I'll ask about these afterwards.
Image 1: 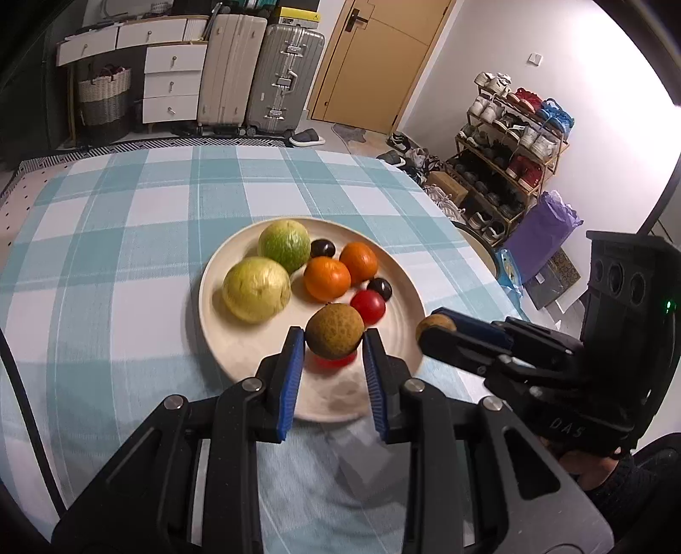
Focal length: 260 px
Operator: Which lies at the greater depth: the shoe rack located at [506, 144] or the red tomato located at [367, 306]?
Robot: Of the shoe rack located at [506, 144] and the red tomato located at [367, 306], the one farther from the camera is the shoe rack.
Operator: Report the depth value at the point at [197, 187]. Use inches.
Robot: Along the camera's viewing axis, the point at [197, 187] is 13.2 inches out.
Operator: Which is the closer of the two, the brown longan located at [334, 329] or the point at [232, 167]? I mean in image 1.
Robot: Of the brown longan located at [334, 329] and the point at [232, 167], nearest the camera position is the brown longan located at [334, 329].
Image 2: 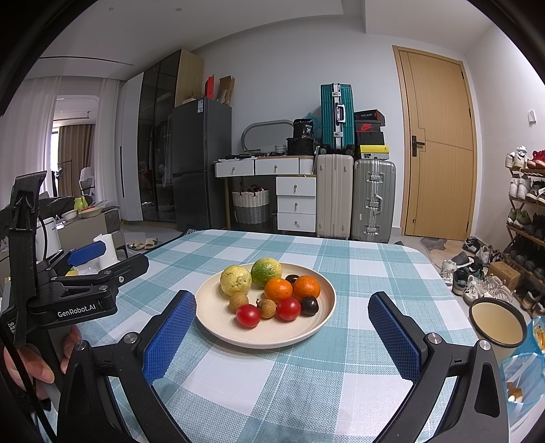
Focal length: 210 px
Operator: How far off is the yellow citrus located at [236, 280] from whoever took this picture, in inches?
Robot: Relative to the camera, the yellow citrus located at [236, 280] sits at a depth of 11.7 inches.
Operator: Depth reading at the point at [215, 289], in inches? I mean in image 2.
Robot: Looking through the camera, the point at [215, 289] is about 12.7 inches away.
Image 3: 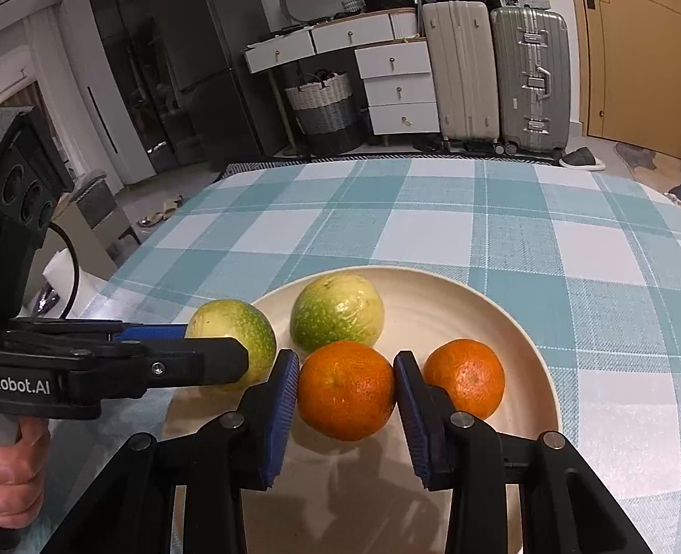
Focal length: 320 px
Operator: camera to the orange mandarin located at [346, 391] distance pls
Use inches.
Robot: Looking through the camera, the orange mandarin located at [346, 391] is about 4.1 inches away.
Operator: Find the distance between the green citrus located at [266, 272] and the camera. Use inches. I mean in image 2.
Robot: From the lens, the green citrus located at [266, 272] is about 12.9 inches away.
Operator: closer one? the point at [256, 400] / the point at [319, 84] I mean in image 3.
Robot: The nearer to the camera, of the point at [256, 400] and the point at [319, 84], is the point at [256, 400].
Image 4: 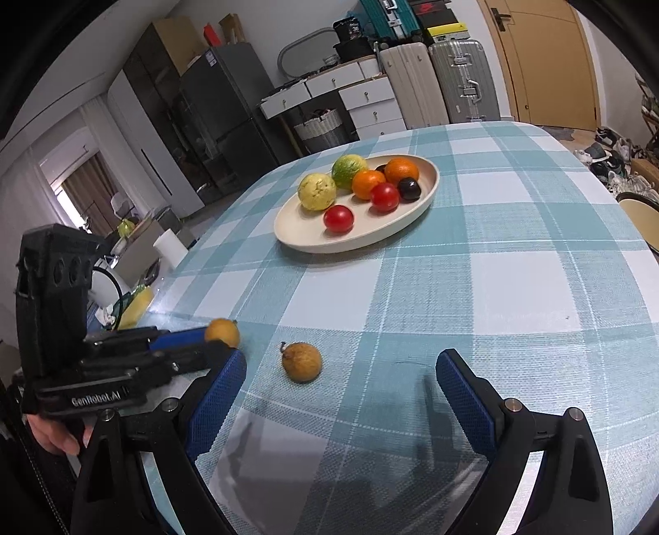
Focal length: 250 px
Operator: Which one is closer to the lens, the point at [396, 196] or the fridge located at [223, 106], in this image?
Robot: Of the point at [396, 196] and the fridge located at [223, 106], the shallower in depth is the point at [396, 196].
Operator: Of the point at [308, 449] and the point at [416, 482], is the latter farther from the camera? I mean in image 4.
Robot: Nope
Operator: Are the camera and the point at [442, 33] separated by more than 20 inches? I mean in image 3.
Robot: Yep
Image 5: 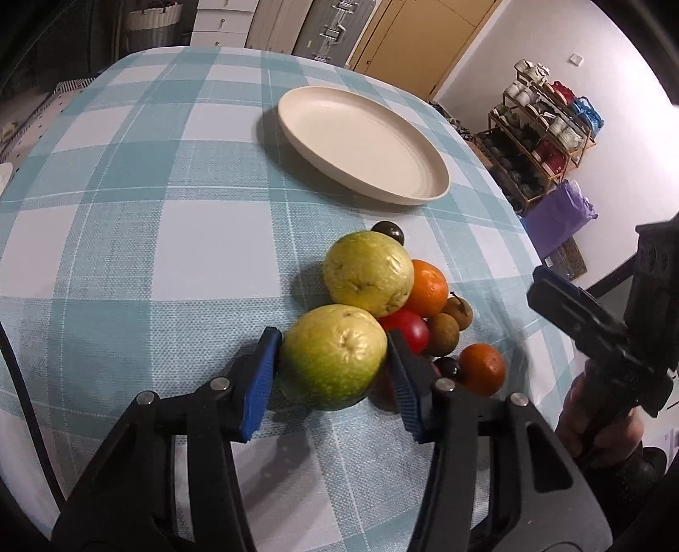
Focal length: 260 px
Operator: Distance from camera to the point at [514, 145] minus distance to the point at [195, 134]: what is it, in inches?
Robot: The point at [514, 145] is farther from the camera than the point at [195, 134] by 50.9 inches.
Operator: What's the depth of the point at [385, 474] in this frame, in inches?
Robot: In camera coordinates, the point at [385, 474] has a depth of 5.2 inches.
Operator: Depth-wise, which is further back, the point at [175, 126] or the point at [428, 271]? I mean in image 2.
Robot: Checking the point at [175, 126] against the point at [428, 271], the farther from the camera turns out to be the point at [175, 126].
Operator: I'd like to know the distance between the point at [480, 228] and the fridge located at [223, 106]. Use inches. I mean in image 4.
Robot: The segment joining the point at [480, 228] and the fridge located at [223, 106] has a length of 94.8 inches.
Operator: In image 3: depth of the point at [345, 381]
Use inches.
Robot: The distance from the camera to the point at [345, 381] comes out to 4.2 inches.
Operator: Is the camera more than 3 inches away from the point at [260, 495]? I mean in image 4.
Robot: Yep
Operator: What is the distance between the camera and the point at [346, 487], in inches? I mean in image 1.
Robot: The distance from the camera to the point at [346, 487] comes out to 6.3 inches.
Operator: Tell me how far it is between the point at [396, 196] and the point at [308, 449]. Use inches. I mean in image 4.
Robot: The point at [396, 196] and the point at [308, 449] sit about 9.3 inches from each other.
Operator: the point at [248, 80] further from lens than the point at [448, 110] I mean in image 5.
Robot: Nope
